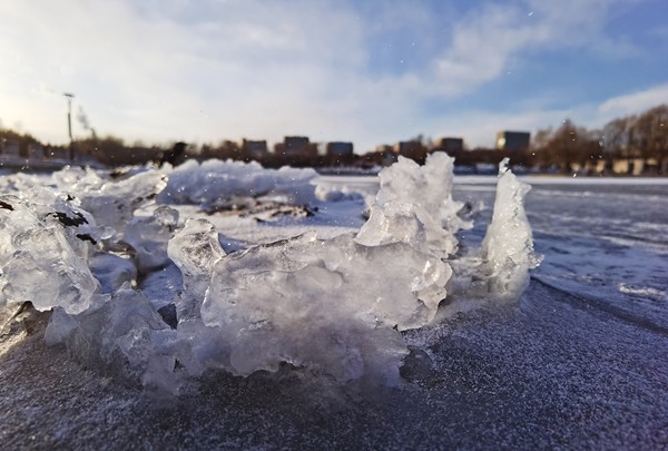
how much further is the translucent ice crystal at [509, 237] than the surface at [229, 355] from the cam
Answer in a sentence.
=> Seen from the camera, the translucent ice crystal at [509, 237] lies further off than the surface at [229, 355] by about 13.9 centimeters.
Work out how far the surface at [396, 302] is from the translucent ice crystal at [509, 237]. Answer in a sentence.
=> The translucent ice crystal at [509, 237] lies at a distance from the surface at [396, 302] of about 16.9 centimeters.
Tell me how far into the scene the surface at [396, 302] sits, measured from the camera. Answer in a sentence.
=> The distance from the camera to the surface at [396, 302] comes out to 20.2 centimeters.
